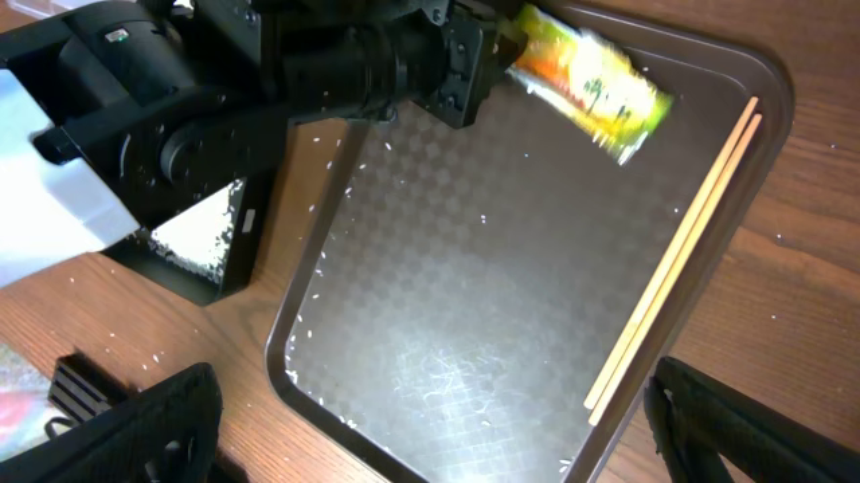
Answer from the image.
**Question:** If the photo were mistakenly rotated 180 degrees and then flipped left-to-right, which side of centre would the green-yellow snack wrapper be on, right or left?
**Answer:** Right

**Question:** If the gripper's lateral error is its position minus the green-yellow snack wrapper's, with leftward positive in the camera view, is that error negative or positive?
**Answer:** Positive

